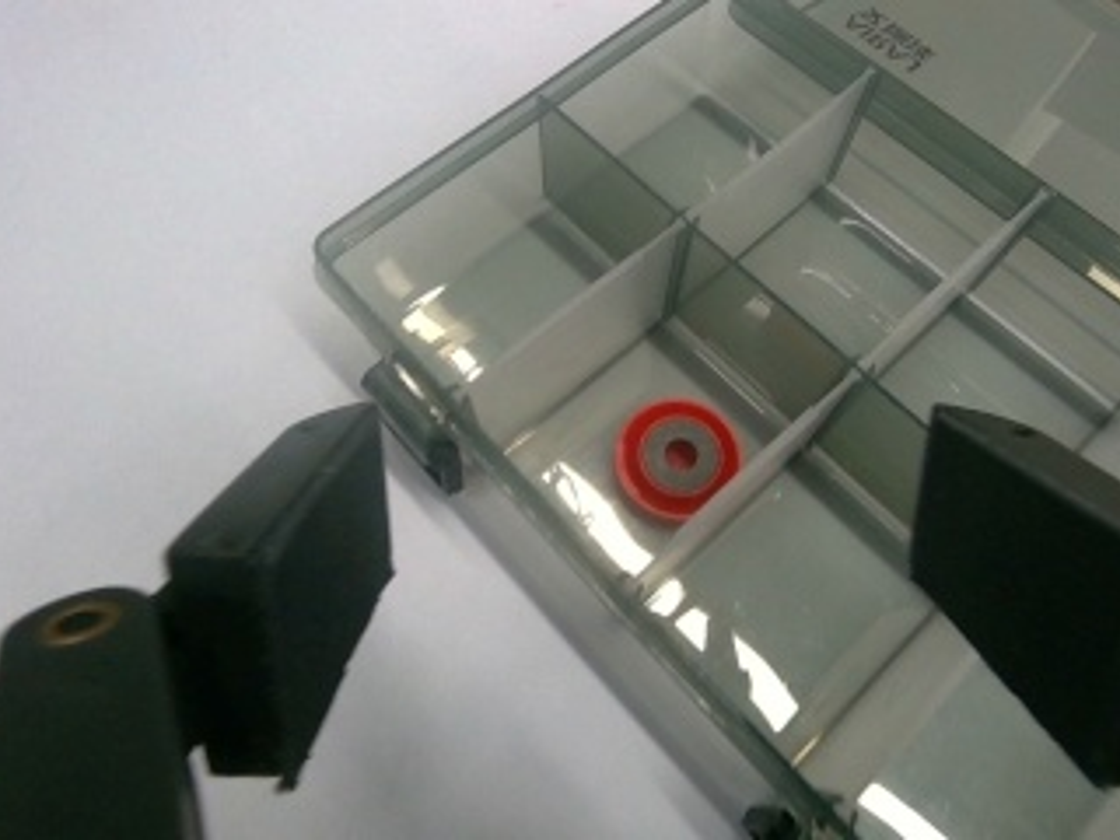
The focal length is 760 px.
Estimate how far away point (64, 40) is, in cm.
23.6
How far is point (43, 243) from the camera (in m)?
0.209
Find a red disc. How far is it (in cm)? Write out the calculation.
Location: (677, 442)
Edges: (630, 497), (715, 413)
Span in the image = sqrt((715 - 630)^2 + (497 - 413)^2) = 120 px
True span ≈ 2.9 cm
Distance = focal length * true span / span in the image = 760 * 2.9 / 120 = 18.4 cm
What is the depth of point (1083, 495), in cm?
7.3
